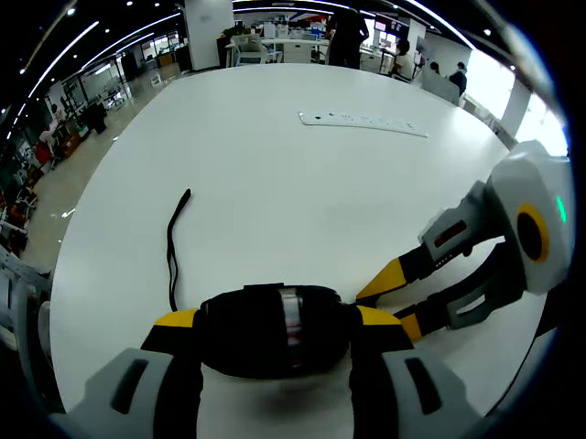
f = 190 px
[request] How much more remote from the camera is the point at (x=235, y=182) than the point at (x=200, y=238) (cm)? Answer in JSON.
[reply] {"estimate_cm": 4}
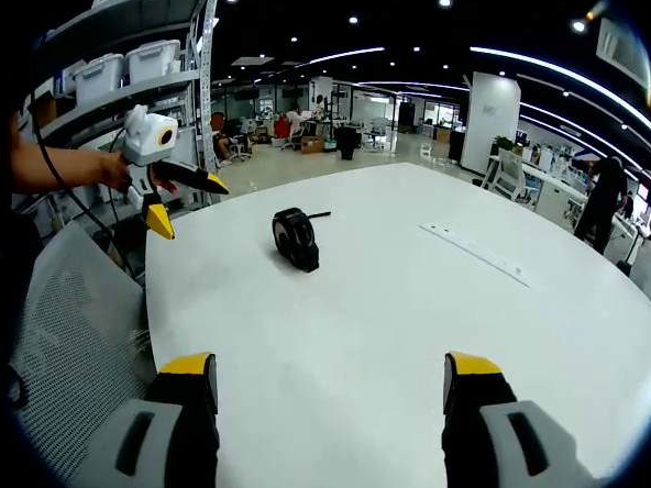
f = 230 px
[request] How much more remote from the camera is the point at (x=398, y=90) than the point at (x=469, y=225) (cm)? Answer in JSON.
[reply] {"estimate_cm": 457}
